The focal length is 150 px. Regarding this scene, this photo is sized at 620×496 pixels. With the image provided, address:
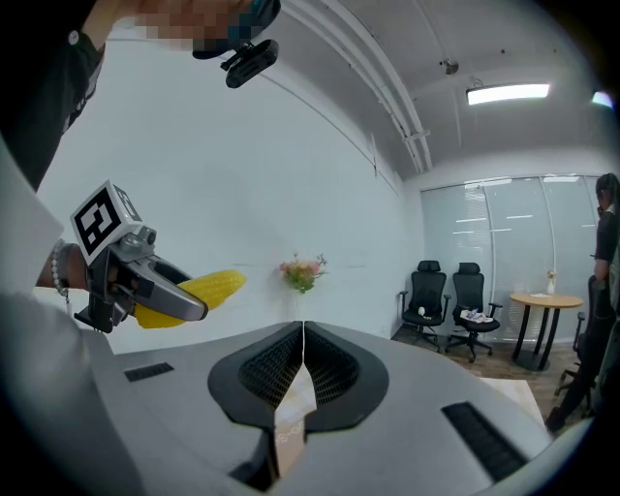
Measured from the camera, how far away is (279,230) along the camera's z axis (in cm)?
62.7

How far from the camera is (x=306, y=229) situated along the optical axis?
0.73m

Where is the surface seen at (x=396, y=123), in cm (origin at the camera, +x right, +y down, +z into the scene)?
(98.1, -139.3, 118.7)

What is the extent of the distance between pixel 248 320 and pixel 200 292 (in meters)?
0.45

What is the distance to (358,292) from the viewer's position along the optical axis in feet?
3.43

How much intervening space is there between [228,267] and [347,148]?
1.19 m

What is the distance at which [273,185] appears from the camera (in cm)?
61.1

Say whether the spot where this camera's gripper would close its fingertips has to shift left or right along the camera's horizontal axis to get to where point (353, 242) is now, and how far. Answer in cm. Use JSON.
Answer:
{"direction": "right", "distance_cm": 31.9}

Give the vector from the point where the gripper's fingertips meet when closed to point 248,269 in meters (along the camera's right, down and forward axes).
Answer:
(-0.222, 0.028, 0.426)

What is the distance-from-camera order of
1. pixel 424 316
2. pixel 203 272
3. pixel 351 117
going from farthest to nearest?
pixel 424 316 > pixel 351 117 > pixel 203 272

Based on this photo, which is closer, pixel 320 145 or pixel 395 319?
pixel 320 145

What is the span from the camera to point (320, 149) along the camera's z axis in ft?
2.68

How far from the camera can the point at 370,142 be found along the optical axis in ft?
4.50

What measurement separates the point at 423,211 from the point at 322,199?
212.3 centimetres

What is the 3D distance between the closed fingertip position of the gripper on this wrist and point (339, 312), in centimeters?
88.1

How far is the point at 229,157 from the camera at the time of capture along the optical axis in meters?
0.48

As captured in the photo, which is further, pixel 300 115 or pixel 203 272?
pixel 300 115

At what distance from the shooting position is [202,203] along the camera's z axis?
42.9cm

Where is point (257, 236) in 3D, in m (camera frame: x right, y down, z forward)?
(-0.203, -0.046, 0.560)

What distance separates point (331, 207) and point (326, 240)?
0.21m

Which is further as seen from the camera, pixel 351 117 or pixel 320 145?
pixel 351 117

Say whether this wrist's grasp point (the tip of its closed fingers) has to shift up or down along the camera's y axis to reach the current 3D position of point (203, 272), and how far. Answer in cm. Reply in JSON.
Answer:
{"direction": "down", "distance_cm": 2.9}

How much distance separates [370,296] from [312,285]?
0.82 meters

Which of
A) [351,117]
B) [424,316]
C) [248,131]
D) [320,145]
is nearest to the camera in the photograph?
[248,131]

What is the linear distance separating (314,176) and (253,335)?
833mm

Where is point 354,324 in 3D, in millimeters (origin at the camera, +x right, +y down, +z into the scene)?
(340, 566, 999)

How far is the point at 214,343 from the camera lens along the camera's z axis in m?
0.06
